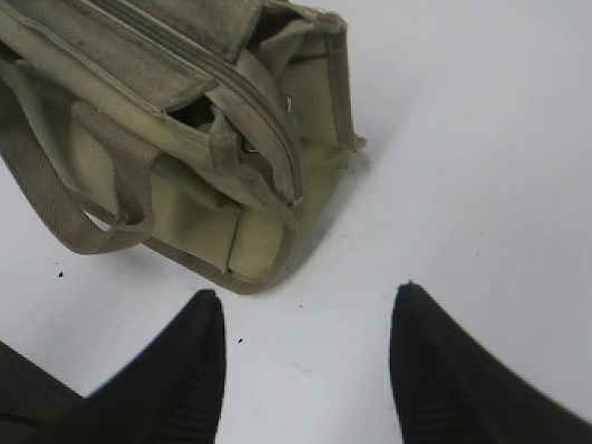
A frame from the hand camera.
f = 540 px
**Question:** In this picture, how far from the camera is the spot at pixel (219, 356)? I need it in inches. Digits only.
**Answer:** 4

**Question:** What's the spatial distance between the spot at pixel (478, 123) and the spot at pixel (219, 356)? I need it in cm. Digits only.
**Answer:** 39

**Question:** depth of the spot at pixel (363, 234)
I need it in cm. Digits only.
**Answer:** 42

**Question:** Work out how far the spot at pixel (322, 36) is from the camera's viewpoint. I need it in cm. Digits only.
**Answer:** 28

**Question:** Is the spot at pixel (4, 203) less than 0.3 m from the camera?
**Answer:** no

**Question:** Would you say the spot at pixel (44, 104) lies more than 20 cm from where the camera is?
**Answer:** yes

